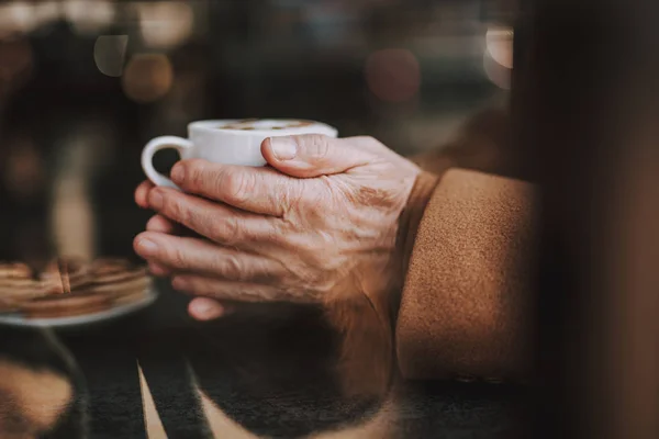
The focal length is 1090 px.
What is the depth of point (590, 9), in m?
0.577
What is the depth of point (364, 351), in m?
0.672
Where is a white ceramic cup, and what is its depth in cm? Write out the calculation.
Position in the image: (225, 143)
Edges: (142, 158), (333, 127)
Apparent size = √((333 - 142)² + (158 - 127)²) = 193 px
True size ≈ 12.0 cm
Depth = focal length · true size / apparent size = 1090 · 12.0 / 193 = 67.8 cm
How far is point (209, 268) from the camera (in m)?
0.702
